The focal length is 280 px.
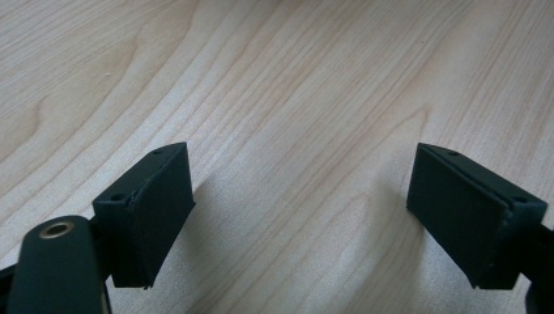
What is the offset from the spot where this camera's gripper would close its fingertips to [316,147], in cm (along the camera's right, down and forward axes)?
(0.6, -1.1, -0.1)

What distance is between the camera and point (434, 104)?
12.2 centimetres

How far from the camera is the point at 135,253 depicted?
0.208 feet

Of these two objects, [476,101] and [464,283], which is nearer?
[464,283]

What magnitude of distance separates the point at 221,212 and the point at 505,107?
0.127 metres

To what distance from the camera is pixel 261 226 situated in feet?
0.326

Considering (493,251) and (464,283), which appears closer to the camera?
(493,251)

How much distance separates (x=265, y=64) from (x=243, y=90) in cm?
1.8

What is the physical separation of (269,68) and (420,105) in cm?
6.8

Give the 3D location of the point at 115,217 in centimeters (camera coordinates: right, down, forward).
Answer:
(-3.5, 1.3, 6.1)

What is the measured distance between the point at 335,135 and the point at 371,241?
0.043m

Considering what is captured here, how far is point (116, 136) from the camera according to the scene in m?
0.115

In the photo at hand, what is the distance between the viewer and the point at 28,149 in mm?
112

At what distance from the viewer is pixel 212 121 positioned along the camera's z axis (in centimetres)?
11.8

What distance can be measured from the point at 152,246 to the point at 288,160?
2.29 inches

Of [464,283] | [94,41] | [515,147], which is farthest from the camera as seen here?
[94,41]

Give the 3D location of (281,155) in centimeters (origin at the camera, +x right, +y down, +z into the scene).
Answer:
(0.2, -0.1, 11.1)

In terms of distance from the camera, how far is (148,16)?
14.6cm

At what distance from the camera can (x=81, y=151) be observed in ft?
0.368

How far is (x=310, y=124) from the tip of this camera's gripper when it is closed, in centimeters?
2.2

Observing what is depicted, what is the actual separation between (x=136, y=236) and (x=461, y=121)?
0.127 meters

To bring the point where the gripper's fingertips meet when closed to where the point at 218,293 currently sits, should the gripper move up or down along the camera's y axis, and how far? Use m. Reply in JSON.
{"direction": "down", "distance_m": 0.036}

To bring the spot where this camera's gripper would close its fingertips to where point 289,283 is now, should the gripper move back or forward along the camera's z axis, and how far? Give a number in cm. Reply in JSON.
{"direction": "back", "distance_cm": 2.2}

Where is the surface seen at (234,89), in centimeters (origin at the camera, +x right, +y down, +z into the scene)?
(-1.9, -3.0, 12.5)

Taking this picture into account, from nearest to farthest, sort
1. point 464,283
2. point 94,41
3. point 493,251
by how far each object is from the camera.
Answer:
1. point 493,251
2. point 464,283
3. point 94,41

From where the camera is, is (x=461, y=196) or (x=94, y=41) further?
(x=94, y=41)

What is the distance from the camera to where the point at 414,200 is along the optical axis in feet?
0.318
